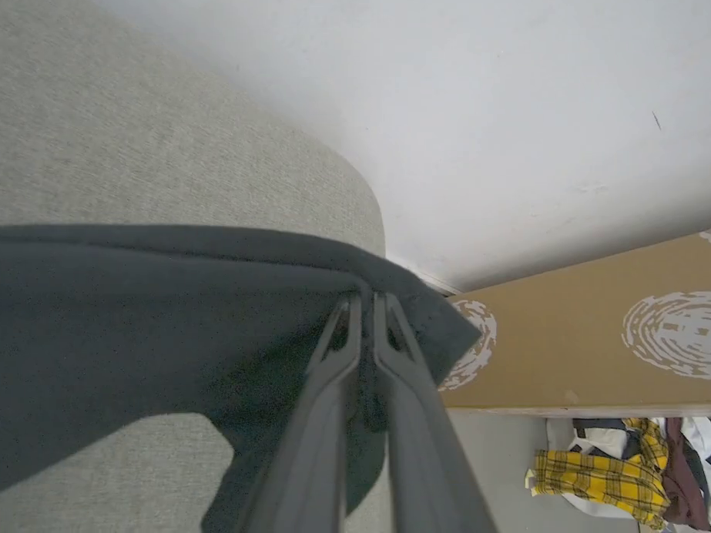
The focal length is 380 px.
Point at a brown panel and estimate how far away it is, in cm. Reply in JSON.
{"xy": [570, 349], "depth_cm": 63.1}
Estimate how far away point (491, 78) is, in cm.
39.3
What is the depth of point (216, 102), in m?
0.31
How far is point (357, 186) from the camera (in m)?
0.41
